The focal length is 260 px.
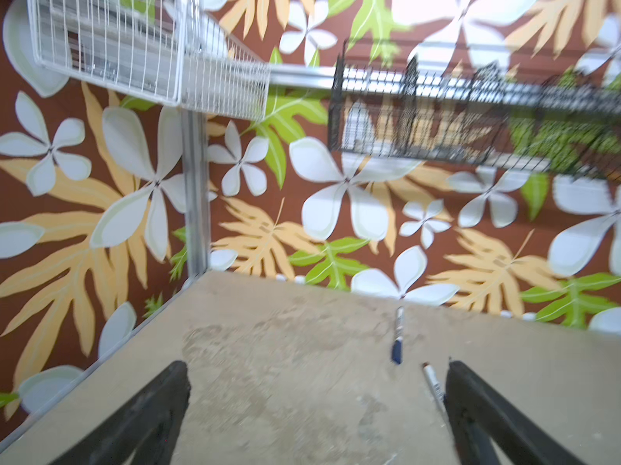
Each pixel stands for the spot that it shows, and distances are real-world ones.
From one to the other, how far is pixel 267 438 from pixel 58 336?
289mm

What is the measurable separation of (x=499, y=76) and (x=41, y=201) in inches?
26.26

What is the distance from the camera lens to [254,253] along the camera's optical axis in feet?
2.02

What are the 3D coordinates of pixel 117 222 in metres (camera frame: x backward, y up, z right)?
(-0.402, 0.015, -0.292)

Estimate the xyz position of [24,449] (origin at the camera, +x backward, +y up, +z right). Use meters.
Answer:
(-0.255, -0.191, -0.270)

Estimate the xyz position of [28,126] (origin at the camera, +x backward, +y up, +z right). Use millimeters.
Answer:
(-278, 104, -293)

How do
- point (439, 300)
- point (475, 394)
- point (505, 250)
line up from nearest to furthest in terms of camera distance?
point (475, 394), point (505, 250), point (439, 300)

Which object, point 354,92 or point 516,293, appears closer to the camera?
point 354,92

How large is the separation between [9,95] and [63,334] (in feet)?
0.85

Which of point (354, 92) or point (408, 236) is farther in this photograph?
point (408, 236)

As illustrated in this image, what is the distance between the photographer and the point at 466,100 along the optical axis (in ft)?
1.44

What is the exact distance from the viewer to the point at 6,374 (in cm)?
28.9

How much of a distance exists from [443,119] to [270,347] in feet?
1.54

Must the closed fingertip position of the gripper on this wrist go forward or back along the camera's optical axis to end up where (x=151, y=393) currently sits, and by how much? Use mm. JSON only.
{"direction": "back", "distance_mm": 17}

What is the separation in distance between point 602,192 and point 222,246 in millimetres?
764

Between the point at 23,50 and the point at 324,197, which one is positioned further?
the point at 324,197

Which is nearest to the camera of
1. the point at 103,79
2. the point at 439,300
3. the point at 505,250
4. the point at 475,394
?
the point at 475,394

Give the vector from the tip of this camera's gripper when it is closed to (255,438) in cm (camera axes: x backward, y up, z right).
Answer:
(-18.3, -15.2, -5.8)

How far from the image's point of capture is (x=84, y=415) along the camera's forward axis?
0.942 feet

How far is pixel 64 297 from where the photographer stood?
0.34 metres

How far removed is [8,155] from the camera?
26.5 cm

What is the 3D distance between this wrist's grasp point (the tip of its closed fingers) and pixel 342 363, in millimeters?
315

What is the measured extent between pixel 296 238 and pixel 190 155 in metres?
0.27

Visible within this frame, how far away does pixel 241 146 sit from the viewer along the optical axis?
1.794 feet

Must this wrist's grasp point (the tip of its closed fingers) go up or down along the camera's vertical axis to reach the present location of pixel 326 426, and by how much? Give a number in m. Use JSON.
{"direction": "down", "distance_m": 0.153}

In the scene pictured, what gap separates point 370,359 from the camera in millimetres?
389

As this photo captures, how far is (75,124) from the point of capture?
0.32 m
